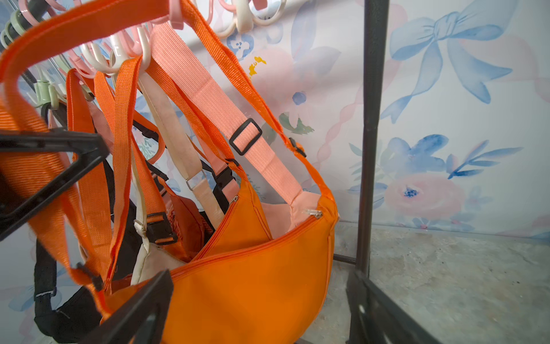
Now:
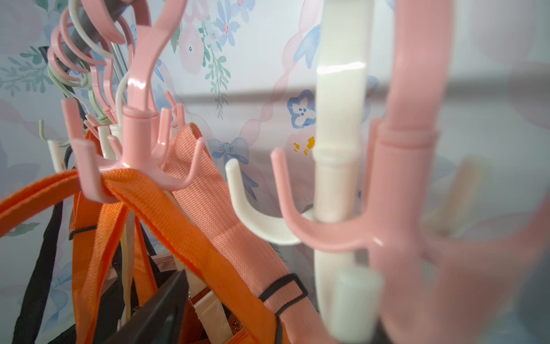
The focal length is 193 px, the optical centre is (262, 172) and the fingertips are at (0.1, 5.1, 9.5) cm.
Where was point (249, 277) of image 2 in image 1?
[221, 126]
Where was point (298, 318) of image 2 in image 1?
[259, 153]
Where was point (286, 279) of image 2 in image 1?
[246, 123]
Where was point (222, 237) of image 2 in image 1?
[198, 95]
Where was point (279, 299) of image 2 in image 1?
[242, 140]
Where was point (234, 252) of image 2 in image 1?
[208, 106]
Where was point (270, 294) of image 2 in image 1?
[235, 137]
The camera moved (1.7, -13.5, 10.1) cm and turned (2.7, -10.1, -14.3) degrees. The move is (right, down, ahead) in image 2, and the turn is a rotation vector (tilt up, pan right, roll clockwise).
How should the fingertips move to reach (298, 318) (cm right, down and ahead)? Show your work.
Same point in image 1: (259, 153)
Lens distortion: small
Corrected for the turn = (259, 153) rotated by (-2.7, 10.1, 14.3) degrees = (297, 166)
Shift in y = 166 - 318 = -152 px
Pixels from centre = 166 - 172 = -6 px
Depth = (focal length * move down - pixels from centre * move ahead) / shift = (193 * (-13.5) - (-6) * 10.1) / (-152) = (-2605.5 - (-60.6)) / (-152) = -2544.9 / (-152) = 16.7 cm
Right of the camera ≈ 3.2 cm
Down from the camera ≈ 11.9 cm
Offset = (right, down, depth) - fingertips = (3.2, 11.9, 16.7) - (0.1, 5.1, 9.5) = (3.1, 6.8, 7.2) cm
Between the fingers? no
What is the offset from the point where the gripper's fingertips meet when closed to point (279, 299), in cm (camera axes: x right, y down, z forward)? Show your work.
Same point in image 1: (242, 140)
Lens distortion: small
Corrected for the turn = (242, 140) rotated by (-2.7, 10.1, 14.3) degrees = (283, 149)
Shift in y = 149 - 299 = -150 px
Pixels from centre = 149 - 172 = -23 px
Depth = (focal length * move down - pixels from centre * move ahead) / shift = (193 * (-13.5) - (-23) * 10.1) / (-150) = (-2605.5 - (-232.3)) / (-150) = -2373.2 / (-150) = 15.8 cm
Right of the camera ≈ 1.4 cm
Down from the camera ≈ 9.7 cm
Offset = (right, down, depth) - fingertips = (1.4, 9.7, 15.8) - (0.1, 5.1, 9.5) = (1.3, 4.6, 6.3) cm
Between the fingers? no
